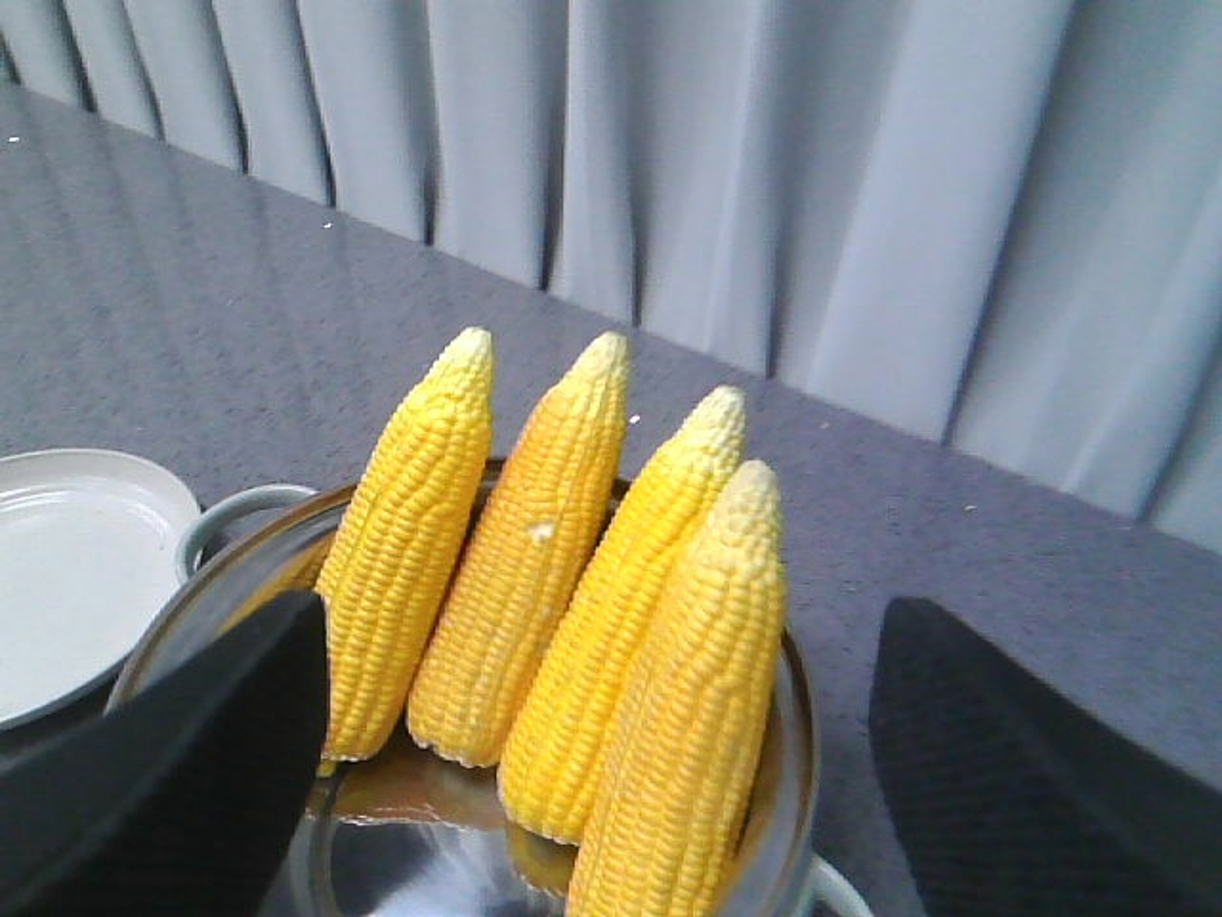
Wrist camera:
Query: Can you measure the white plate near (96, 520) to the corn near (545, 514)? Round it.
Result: about 13 in
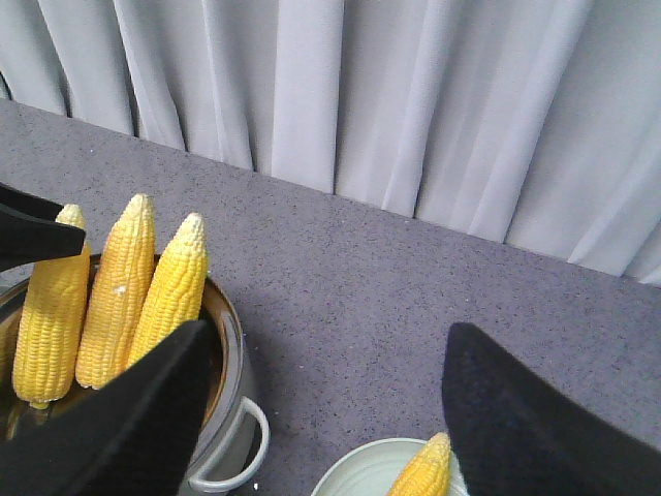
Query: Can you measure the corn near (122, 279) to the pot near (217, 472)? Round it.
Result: about 7 in
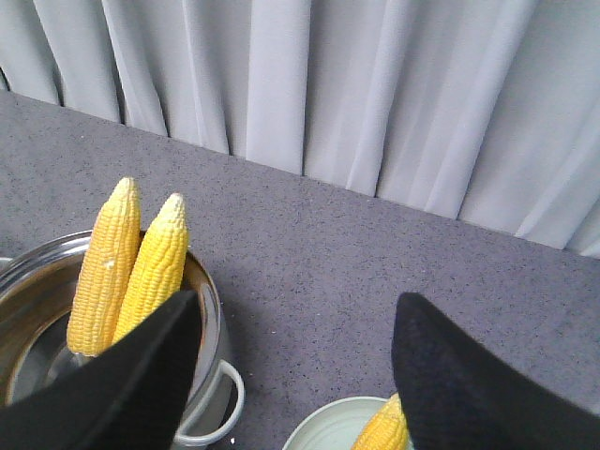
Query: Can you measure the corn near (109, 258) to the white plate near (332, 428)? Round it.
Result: about 11 in
